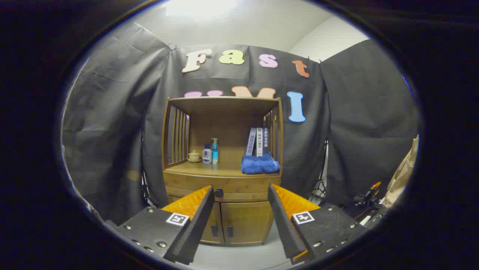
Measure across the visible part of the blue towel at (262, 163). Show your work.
Actual size: about 17.1 cm
Edges: (241, 164), (278, 163)
Size in pixels = sqrt((278 - 241)^2 + (164 - 163)^2) = 37 px
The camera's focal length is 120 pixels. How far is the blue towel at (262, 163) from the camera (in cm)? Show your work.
Depth = focal length * actual size / size in pixels = 120 * 17.1 / 37 = 55.5 cm
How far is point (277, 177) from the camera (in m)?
0.51
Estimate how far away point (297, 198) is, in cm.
10.1
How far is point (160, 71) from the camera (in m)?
0.78
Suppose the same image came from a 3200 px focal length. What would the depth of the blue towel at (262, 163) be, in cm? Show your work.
Depth = focal length * actual size / size in pixels = 3200 * 17.1 / 37 = 1478.9 cm
